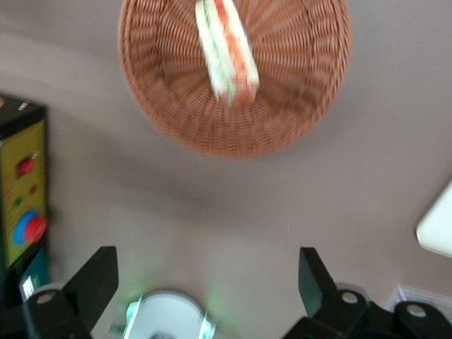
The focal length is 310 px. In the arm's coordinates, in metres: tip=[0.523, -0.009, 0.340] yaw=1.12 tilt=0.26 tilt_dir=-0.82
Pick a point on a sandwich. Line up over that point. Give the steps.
Sandwich: pixel (227, 48)
Where the gripper would land: (244, 103)
Error right in the image ≈ -0.014 m
Error up in the image ≈ 0.083 m
Image right, in the arm's axes = (cos(yaw), sin(yaw)) = (cos(1.12), sin(1.12)) = (0.436, 0.900)
Image up, in the arm's axes = (-sin(yaw), cos(yaw)) = (-0.900, 0.436)
Move = error right × image right + error up × image up = -0.014 × (0.436, 0.900) + 0.083 × (-0.900, 0.436) = (-0.081, 0.024) m
New position = tip + move = (0.523, -0.009) + (-0.081, 0.024) = (0.442, 0.015) m
Distance to move = √((-0.081)² + 0.024²) = 0.084 m
Lined up to begin with (within 0.02 m)? 0.084 ≥ 0.02, so no
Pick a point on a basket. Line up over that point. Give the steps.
Basket: pixel (295, 109)
Where the gripper would land: (244, 103)
Error right in the image ≈ 0.074 m
Error up in the image ≈ -0.006 m
Image right, in the arm's axes = (cos(yaw), sin(yaw)) = (cos(1.12), sin(1.12)) = (0.436, 0.900)
Image up, in the arm's axes = (-sin(yaw), cos(yaw)) = (-0.900, 0.436)
Move = error right × image right + error up × image up = 0.074 × (0.436, 0.900) + (-0.006) × (-0.900, 0.436) = (0.038, 0.064) m
New position = tip + move = (0.523, -0.009) + (0.038, 0.064) = (0.561, 0.055) m
Distance to move = √(0.038² + 0.064²) = 0.074 m
Lined up to begin with (within 0.02 m)? 0.074 ≥ 0.02, so no
